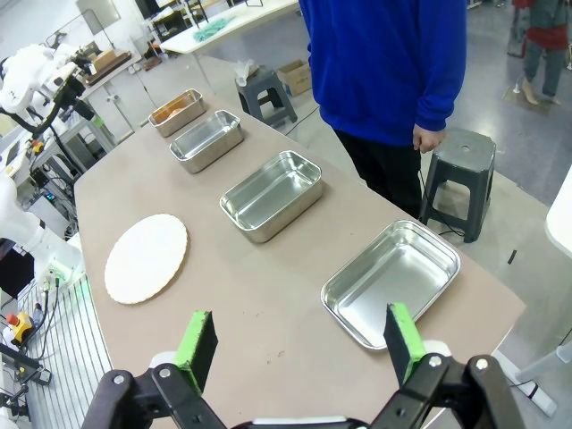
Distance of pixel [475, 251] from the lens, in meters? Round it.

About 1.30 m.

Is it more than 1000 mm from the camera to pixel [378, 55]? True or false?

False.

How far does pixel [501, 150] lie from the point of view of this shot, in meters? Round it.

About 1.59 m.

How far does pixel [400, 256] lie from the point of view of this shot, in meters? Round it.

About 0.49 m.

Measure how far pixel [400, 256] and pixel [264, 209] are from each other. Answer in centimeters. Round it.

About 28 cm.

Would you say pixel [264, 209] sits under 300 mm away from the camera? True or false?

False.

